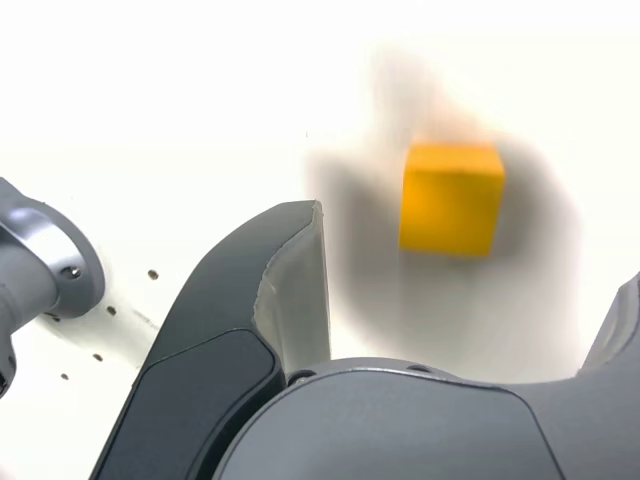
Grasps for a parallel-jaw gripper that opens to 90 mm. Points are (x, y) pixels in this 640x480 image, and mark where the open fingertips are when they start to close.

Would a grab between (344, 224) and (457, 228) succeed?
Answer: No

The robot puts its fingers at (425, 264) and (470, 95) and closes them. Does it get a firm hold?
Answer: Yes

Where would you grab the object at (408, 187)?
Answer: [[385, 185], [514, 194]]

